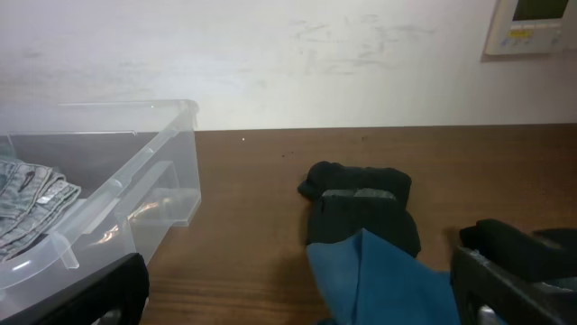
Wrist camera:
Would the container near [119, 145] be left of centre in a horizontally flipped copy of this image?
no
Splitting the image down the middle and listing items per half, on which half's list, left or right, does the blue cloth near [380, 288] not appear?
left
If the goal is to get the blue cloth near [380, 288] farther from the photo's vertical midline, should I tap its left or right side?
left
